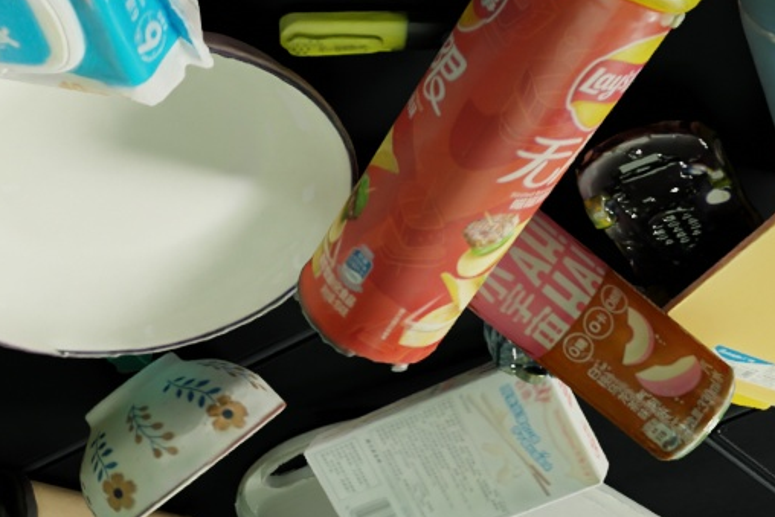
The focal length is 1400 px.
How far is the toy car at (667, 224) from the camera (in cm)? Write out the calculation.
Opposite edges: (616, 135), (713, 266)
Real span ≈ 7.8 cm
Span in pixels = √((713 − 616)² + (266 − 135)²) = 163 px
Depth = focal length × real span / span in pixels = 1400 × 7.8 / 163 = 67.0 cm
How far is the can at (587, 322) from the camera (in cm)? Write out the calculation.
Opposite edges: (502, 259), (714, 429)
Real span ≈ 13.0 cm
Span in pixels = √((714 − 502)² + (429 − 259)²) = 272 px
Depth = focal length × real span / span in pixels = 1400 × 13.0 / 272 = 66.9 cm
